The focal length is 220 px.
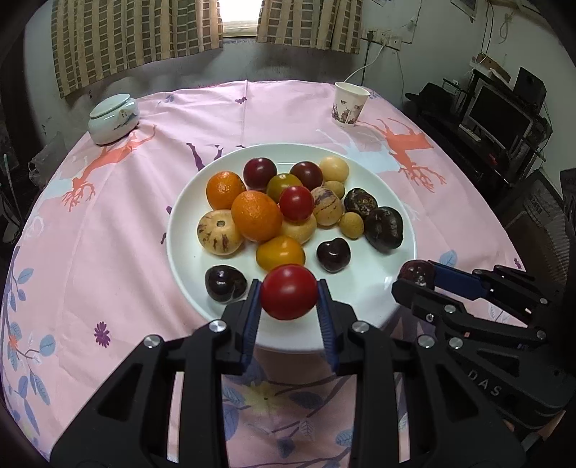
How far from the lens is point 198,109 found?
0.415m

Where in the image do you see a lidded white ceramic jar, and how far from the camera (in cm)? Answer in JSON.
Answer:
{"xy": [113, 119], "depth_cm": 31.4}

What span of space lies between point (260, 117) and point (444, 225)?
383 mm

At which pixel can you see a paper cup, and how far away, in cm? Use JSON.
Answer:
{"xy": [348, 104], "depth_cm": 36.7}

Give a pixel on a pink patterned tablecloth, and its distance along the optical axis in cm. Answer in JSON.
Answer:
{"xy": [119, 223], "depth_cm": 22.4}

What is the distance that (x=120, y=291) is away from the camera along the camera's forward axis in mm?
176

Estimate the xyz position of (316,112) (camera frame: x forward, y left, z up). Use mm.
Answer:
(436, -63, 253)

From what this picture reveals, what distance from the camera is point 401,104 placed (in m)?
1.080

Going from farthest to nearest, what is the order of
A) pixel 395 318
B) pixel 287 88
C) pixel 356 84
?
pixel 356 84 → pixel 287 88 → pixel 395 318

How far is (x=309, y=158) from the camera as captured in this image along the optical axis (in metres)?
0.292

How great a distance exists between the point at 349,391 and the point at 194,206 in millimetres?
236

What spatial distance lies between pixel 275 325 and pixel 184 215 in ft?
0.462

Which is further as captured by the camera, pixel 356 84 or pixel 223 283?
pixel 356 84

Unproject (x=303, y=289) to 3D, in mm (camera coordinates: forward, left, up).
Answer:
(107, -8, -30)

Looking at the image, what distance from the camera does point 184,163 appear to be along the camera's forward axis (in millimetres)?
302

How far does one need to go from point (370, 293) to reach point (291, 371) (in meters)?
0.102

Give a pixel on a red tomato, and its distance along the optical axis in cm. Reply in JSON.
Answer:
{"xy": [289, 296], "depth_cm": 10.5}

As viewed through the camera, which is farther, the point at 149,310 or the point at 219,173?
the point at 219,173

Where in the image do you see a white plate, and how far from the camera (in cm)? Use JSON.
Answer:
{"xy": [360, 295], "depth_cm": 19.6}

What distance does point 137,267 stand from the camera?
193 mm

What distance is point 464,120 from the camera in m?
1.002

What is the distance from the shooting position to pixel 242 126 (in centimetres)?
38.0
